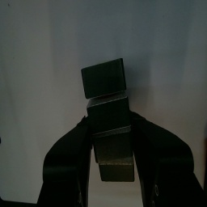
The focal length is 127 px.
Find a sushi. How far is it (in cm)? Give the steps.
Pixel: (105, 82)
Endpoints: (83, 83), (124, 74)
Span in pixels = √((124 − 83)² + (83 − 74)²) = 42 px
Actual span ≈ 3.3 cm
Depth = focal length × actual span / span in pixels = 127 × 3.3 / 42 = 10.0 cm
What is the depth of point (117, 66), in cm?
10.1
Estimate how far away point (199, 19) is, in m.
0.12
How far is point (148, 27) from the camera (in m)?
0.13
